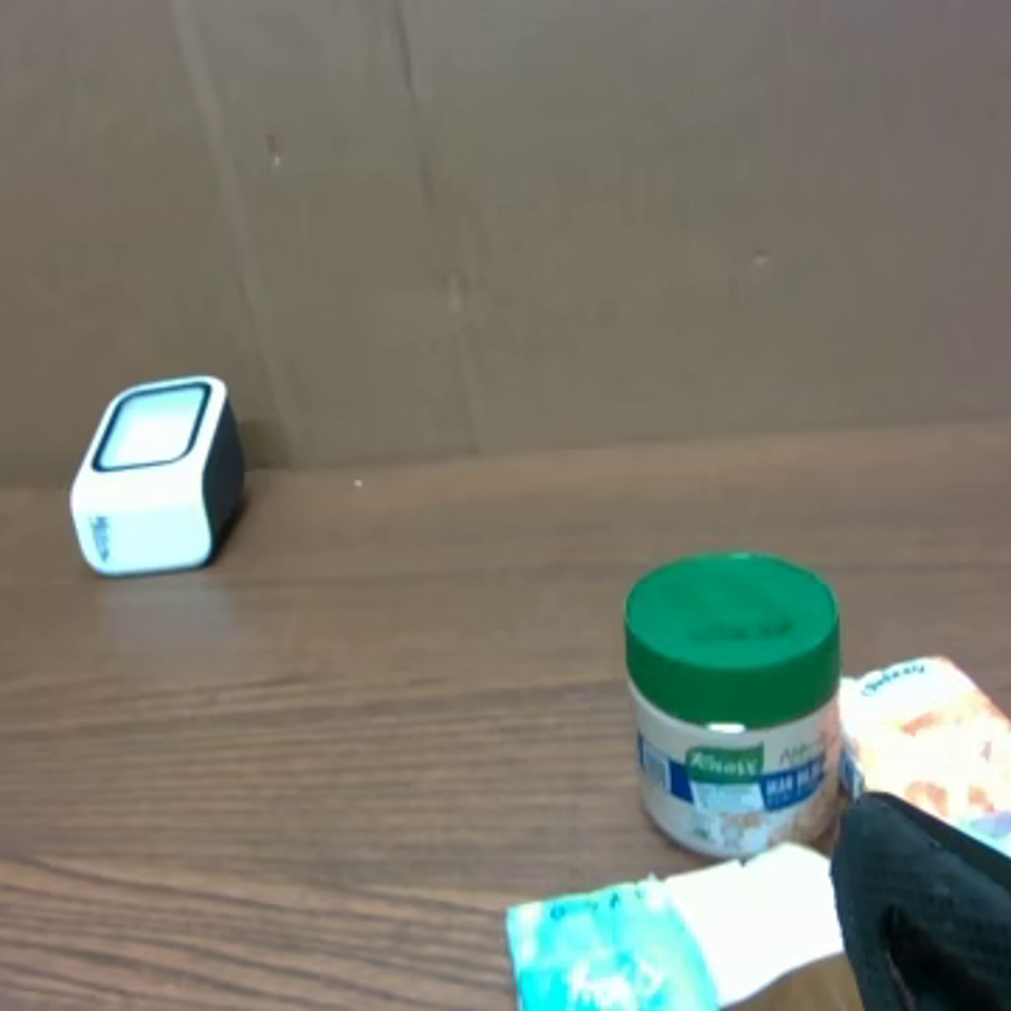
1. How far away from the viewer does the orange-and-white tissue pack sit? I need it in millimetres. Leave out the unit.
295
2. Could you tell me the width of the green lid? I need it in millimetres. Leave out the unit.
61
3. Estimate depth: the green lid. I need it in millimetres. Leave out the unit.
282
